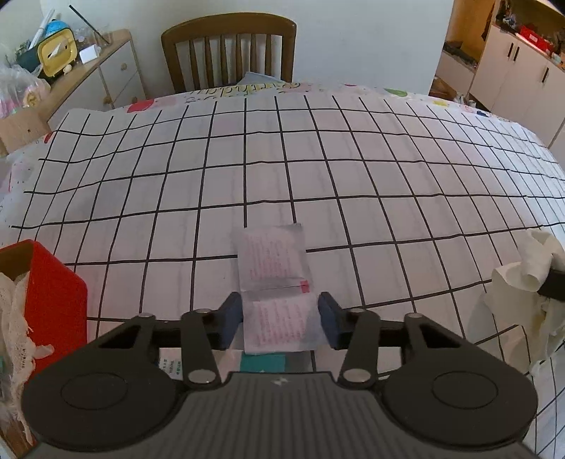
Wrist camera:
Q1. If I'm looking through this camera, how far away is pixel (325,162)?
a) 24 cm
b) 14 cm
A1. a

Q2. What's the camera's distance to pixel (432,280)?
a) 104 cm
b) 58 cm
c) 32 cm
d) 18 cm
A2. d

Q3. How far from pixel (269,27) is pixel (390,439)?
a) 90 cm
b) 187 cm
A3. a

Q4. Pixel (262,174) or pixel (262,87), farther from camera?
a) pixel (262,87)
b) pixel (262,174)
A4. a

